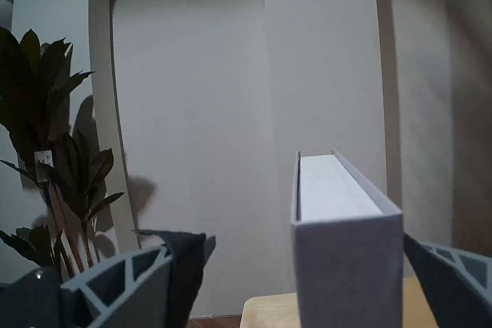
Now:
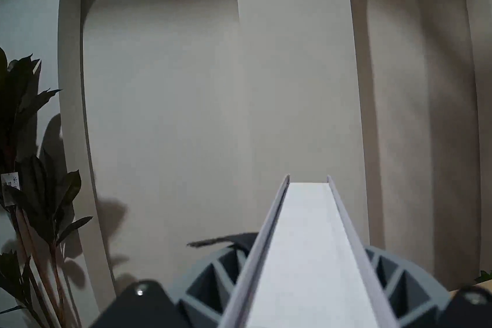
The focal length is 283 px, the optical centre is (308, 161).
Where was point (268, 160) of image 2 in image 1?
[290, 142]
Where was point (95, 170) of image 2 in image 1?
[125, 149]
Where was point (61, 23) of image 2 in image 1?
[92, 8]
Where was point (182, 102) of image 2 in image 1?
[208, 85]
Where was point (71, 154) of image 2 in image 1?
[103, 133]
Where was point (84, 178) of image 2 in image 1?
[116, 156]
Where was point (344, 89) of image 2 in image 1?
[366, 73]
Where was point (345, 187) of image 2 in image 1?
[365, 170]
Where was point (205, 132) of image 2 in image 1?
[231, 114]
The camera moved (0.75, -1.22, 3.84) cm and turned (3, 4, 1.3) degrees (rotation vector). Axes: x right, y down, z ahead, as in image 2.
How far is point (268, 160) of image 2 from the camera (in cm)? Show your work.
Match in image 1: (290, 142)
Lens distortion: small
Without the rotation = (290, 142) rotated by (-3, -4, -1.3) degrees = (270, 157)
Parallax in y = 157 − 160 = -3 px, too small to triangulate
Depth ≈ 121.3 cm
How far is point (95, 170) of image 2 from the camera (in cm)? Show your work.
Match in image 1: (125, 149)
Lens distortion: too large to triangulate
Depth ≈ 126.3 cm
